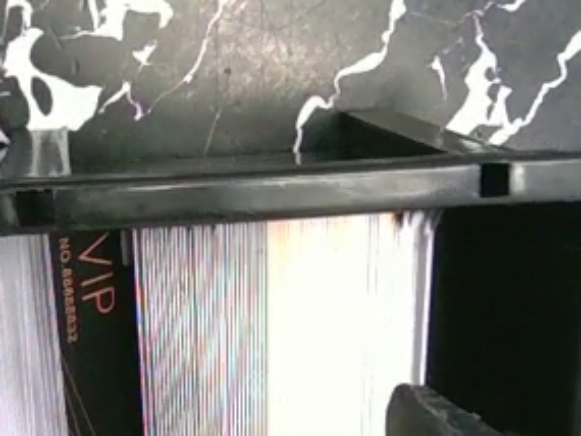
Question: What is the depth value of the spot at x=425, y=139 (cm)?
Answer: 20.6

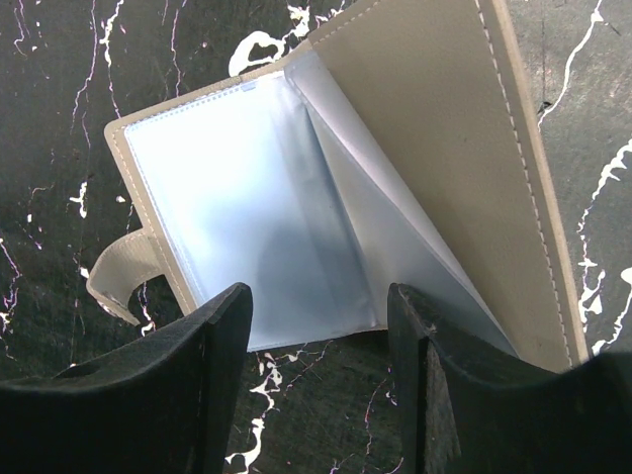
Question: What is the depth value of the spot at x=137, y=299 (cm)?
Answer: 19.9

